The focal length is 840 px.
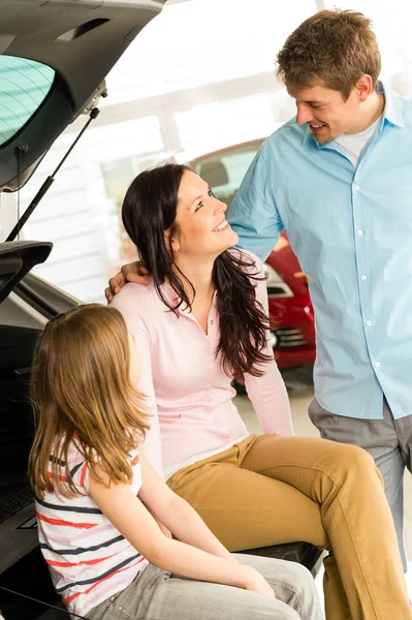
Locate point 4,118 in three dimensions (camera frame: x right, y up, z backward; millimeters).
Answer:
(-400, 380, -1661)

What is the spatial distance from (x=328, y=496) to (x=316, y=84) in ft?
2.84

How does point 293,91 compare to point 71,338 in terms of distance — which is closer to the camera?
point 71,338

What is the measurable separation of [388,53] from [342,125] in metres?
4.99

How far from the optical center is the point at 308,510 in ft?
5.32

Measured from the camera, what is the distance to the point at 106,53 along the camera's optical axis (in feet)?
5.16

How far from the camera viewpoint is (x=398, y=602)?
1.52 meters

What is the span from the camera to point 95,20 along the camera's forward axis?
56.7 inches

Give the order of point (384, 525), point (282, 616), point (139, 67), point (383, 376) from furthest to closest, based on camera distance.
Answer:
point (139, 67), point (383, 376), point (384, 525), point (282, 616)

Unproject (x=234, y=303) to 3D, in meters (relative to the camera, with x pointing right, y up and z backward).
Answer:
(0.07, 0.02, -1.90)

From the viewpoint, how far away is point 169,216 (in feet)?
5.89

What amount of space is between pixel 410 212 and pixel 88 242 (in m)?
5.13

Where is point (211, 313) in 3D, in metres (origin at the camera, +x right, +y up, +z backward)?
(0.01, -0.01, -1.87)

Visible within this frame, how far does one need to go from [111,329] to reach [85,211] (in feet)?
17.8

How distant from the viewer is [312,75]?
1.79 meters

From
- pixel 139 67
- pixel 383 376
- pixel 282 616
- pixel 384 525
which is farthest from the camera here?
pixel 139 67

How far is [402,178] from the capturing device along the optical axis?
1844mm

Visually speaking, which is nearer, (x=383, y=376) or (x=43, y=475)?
(x=43, y=475)

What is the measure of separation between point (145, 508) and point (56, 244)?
5584mm

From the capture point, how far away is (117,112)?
672 centimetres

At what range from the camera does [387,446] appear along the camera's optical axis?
1859 mm

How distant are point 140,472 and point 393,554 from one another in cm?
50
